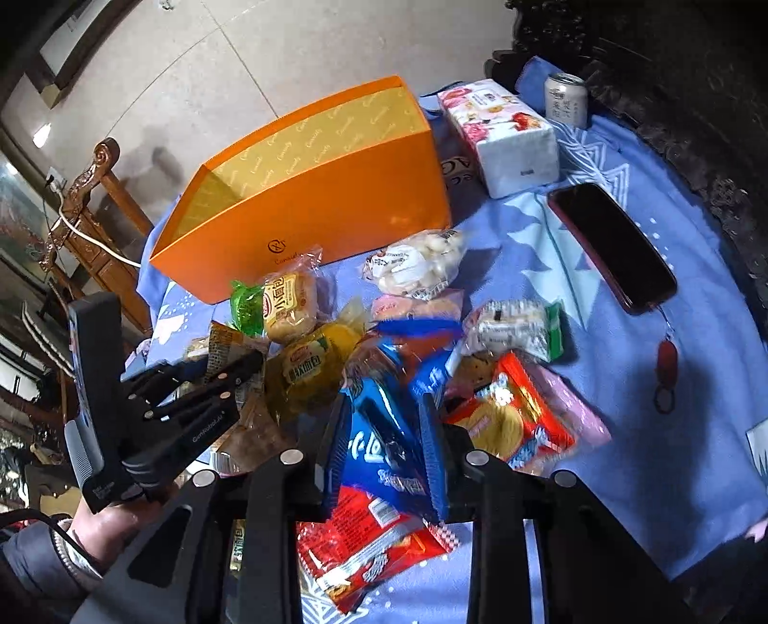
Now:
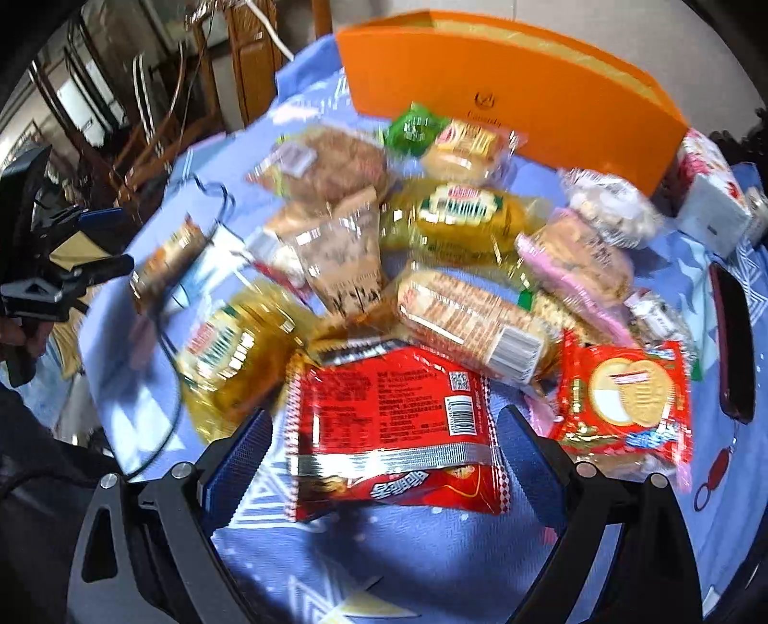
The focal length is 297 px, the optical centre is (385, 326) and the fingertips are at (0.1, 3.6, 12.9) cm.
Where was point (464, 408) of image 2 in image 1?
[382, 505]
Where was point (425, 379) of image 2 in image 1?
[352, 501]
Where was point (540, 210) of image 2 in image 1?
[361, 313]
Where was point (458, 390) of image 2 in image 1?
[372, 496]
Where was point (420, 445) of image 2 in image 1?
[370, 541]
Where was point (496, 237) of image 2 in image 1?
[338, 363]
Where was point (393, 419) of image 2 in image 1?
[348, 534]
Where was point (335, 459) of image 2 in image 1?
[334, 572]
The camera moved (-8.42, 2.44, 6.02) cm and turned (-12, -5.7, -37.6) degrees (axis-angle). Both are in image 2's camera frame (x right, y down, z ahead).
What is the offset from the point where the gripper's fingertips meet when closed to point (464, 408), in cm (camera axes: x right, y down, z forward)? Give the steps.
Match in image 1: (382, 505)
Lens distortion: too large to triangulate
Estimated depth ≈ 13.6 cm
Right of the camera ≈ 3.8 cm
Down from the camera ≈ 4.0 cm
Offset = (right, down, depth) − fingertips = (3.8, 4.0, 13.6) − (0.1, 3.6, 12.9) = (3.7, 0.4, 0.7) cm
Would the fingertips close on that exact spot? maybe
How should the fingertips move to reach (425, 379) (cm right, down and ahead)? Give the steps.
Match in image 1: (352, 501)
Lens distortion: too large to triangulate
Estimated depth ≈ 14.7 cm
Right of the camera = (x − centre x) × depth ÷ focal length = (425 − 385) × 14.7 ÷ 297 = 2.0 cm
Down from the camera = (y − centre y) × depth ÷ focal length = (379 − 326) × 14.7 ÷ 297 = 2.6 cm
Offset = (right, down, depth) − fingertips = (2.0, 2.6, 14.7) − (0.1, 3.6, 12.9) = (1.9, -1.0, 1.8) cm
Would the fingertips close on that exact spot? no
